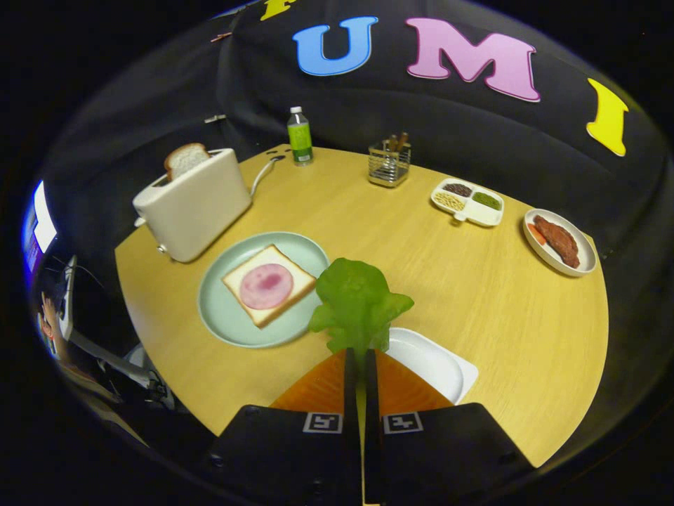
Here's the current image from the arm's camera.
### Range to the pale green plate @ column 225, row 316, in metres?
Approx. 0.296 metres.

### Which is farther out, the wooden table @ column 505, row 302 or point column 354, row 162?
Point column 354, row 162.

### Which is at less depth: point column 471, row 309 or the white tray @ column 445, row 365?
The white tray @ column 445, row 365.

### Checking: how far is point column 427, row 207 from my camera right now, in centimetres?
Approx. 44.8 centimetres.

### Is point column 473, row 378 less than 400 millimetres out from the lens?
Yep.

